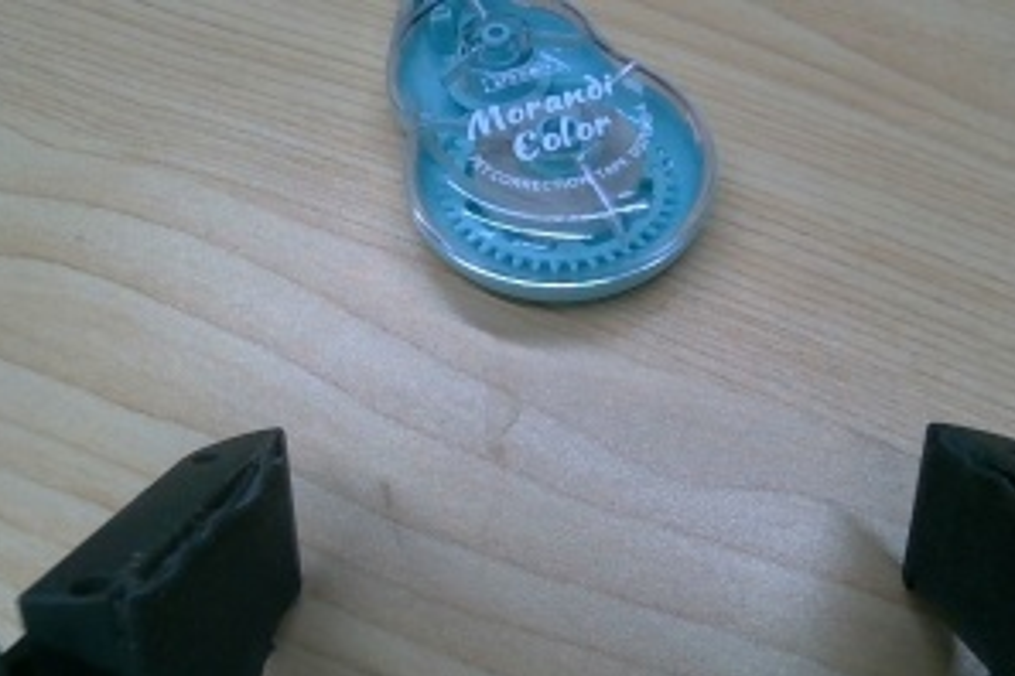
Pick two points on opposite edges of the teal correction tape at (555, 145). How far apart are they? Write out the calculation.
Actual size: about 5.1 cm
Edge pixels: (411, 151), (705, 151)
Apparent size = 705 - 411 = 294 px
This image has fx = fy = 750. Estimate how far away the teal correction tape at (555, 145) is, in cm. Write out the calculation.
Distance from the camera = focal length * actual size / apparent size = 750 * 5.1 / 294 = 13.0 cm
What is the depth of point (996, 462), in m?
0.075
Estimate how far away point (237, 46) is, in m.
0.155
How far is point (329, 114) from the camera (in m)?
0.145
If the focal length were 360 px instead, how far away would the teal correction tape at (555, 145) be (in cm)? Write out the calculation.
Distance from the camera = focal length * actual size / apparent size = 360 * 5.1 / 294 = 6.2 cm
